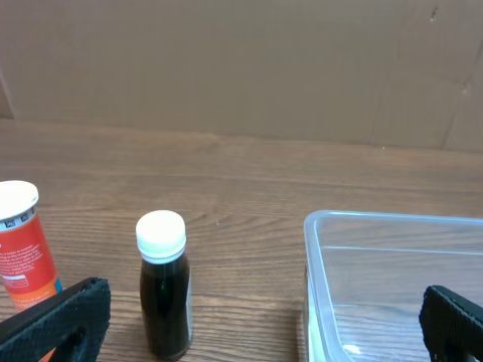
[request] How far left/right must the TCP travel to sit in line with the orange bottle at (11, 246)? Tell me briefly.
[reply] Something like 13.8cm to the left.
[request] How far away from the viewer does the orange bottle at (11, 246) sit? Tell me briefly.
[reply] Roughly 17.7cm from the viewpoint.
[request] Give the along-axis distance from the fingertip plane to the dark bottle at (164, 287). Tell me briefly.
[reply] Approximately 8.1cm.
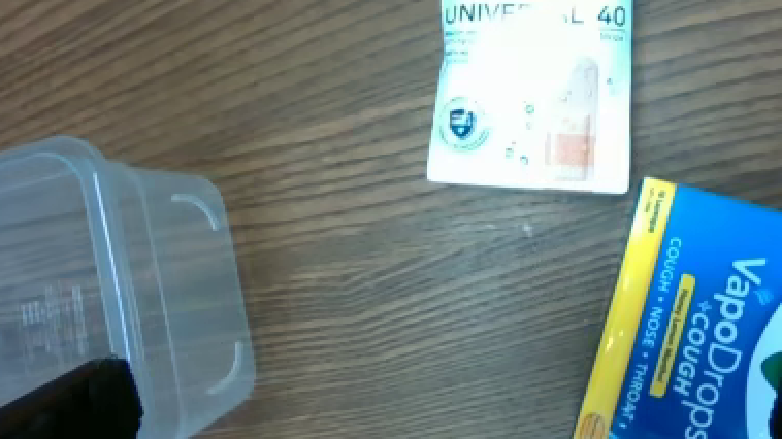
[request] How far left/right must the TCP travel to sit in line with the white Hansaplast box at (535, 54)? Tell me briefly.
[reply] Something like 3.3cm to the right.
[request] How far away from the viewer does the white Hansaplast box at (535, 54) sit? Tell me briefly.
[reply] Roughly 25.9cm from the viewpoint.
